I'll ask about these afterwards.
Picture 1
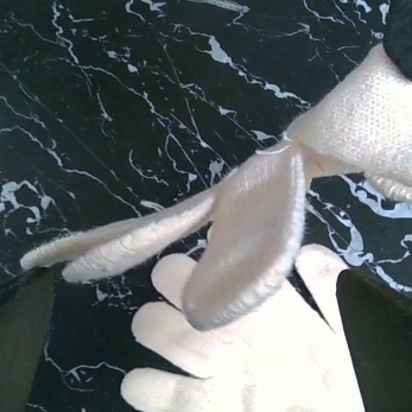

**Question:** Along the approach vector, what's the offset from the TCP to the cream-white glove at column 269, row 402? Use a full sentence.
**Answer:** Along the tool axis, the cream-white glove at column 269, row 402 sits beyond the tool tip by 1.5 cm.

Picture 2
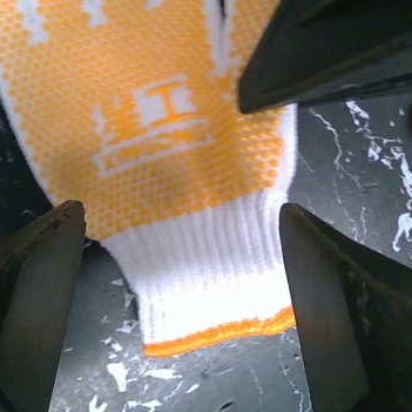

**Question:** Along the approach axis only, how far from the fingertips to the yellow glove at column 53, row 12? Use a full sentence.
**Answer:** The remaining forward travel before the fingers are even with the yellow glove at column 53, row 12 is 8.9 cm.

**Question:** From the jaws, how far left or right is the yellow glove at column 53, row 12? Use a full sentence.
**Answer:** The left/right gap between the gripper fingers and the yellow glove at column 53, row 12 measures 5.5 cm left.

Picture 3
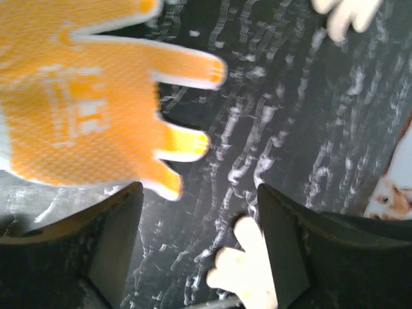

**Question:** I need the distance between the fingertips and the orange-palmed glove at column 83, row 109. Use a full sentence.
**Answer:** The gap from the gripper tips to the orange-palmed glove at column 83, row 109 is around 9.0 cm.

